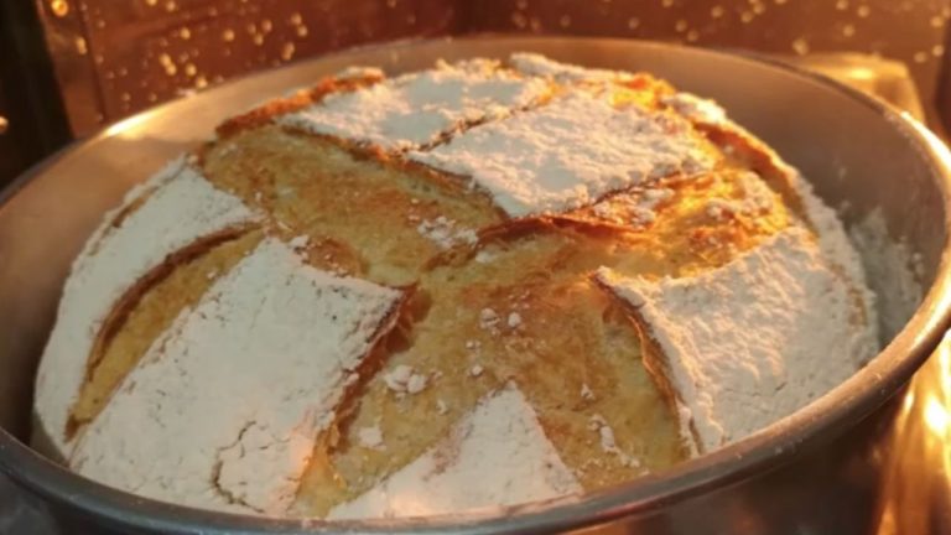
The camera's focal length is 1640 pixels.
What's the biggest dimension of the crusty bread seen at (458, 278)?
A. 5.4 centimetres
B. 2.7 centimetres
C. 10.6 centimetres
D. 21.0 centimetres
D. 21.0 centimetres
